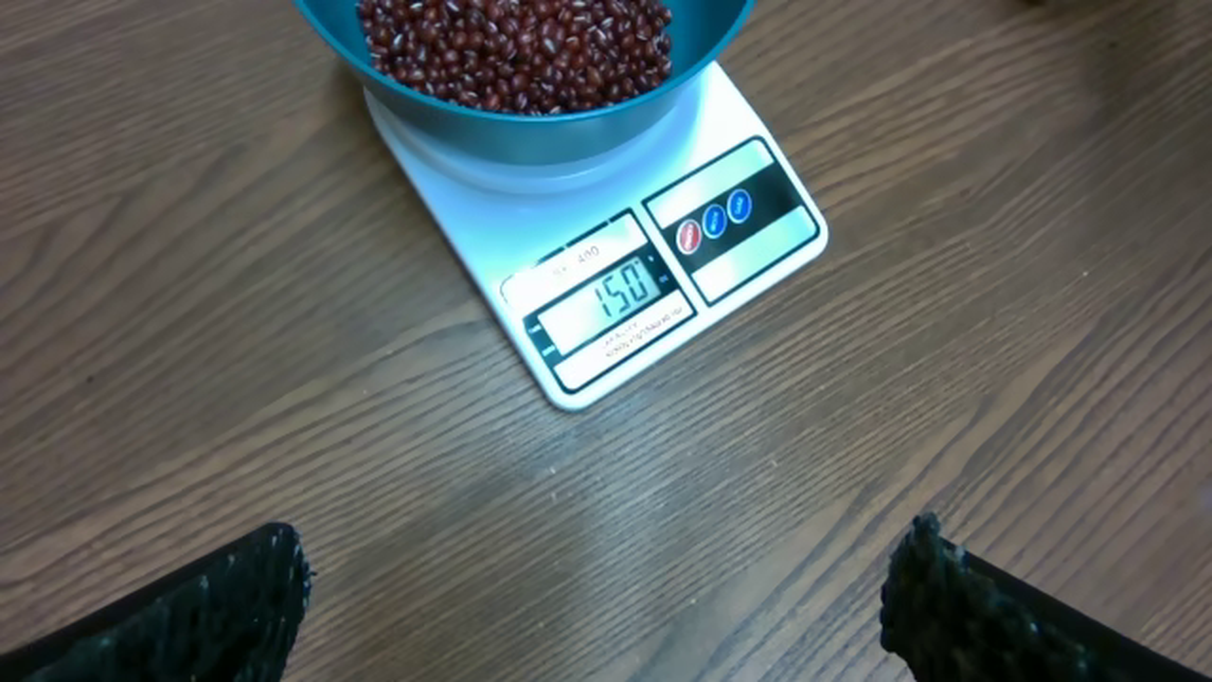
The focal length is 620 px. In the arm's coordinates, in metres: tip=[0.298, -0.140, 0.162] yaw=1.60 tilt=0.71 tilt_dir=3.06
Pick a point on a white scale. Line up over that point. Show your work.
White scale: pixel (620, 245)
Going straight down, the gripper lands at: (566, 522)
Offset right in the image ≈ 0.019 m
Offset up in the image ≈ 0.116 m
Image right, in the arm's axes = (cos(yaw), sin(yaw)) = (cos(1.60), sin(1.60)) = (-0.029, 1.000)
Image up, in the arm's axes = (-sin(yaw), cos(yaw)) = (-1.000, -0.029)
Move = offset right × image right + offset up × image up = 0.019 × (-0.029, 1.000) + 0.116 × (-1.000, -0.029) = (-0.117, 0.016) m
Goal = tip + move = (0.298, -0.140) + (-0.117, 0.016) = (0.181, -0.124) m
Distance to move = √((-0.117)² + 0.016²) = 0.118 m
Lined up to begin with (within 0.02 m)? 0.118 ≥ 0.02, so no
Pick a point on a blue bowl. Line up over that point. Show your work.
Blue bowl: pixel (512, 139)
Going straight down, the gripper lands at: (566, 522)
Offset right in the image ≈ -0.023 m
Offset up in the image ≈ 0.126 m
Image right, in the arm's axes = (cos(yaw), sin(yaw)) = (cos(1.60), sin(1.60)) = (-0.029, 1.000)
Image up, in the arm's axes = (-sin(yaw), cos(yaw)) = (-1.000, -0.029)
Move = offset right × image right + offset up × image up = -0.023 × (-0.029, 1.000) + 0.126 × (-1.000, -0.029) = (-0.125, -0.027) m
Goal = tip + move = (0.298, -0.140) + (-0.125, -0.027) = (0.173, -0.167) m
Distance to move = √((-0.125)² + (-0.027)²) = 0.128 m
Lined up to begin with (within 0.02 m)? 0.128 ≥ 0.02, so no
